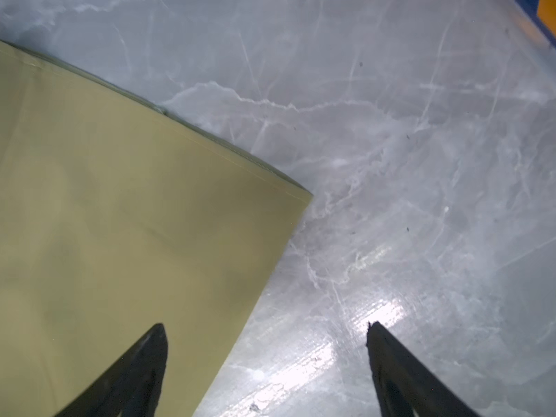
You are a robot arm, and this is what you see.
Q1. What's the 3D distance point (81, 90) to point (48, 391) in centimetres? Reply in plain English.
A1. Best guess: 22.9 centimetres.

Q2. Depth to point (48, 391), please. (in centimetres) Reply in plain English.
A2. Maybe 18.1 centimetres.

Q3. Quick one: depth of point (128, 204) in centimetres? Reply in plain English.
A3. Somewhere near 17.8 centimetres.

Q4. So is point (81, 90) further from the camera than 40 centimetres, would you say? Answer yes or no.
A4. no

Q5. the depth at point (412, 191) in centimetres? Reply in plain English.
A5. Roughly 16.4 centimetres from the viewpoint.

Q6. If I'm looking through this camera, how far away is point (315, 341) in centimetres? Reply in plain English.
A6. Point (315, 341) sits about 16.8 centimetres away.

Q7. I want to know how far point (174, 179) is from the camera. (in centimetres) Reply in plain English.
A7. About 17.6 centimetres.

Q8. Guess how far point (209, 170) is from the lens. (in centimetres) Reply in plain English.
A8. 17.4 centimetres.

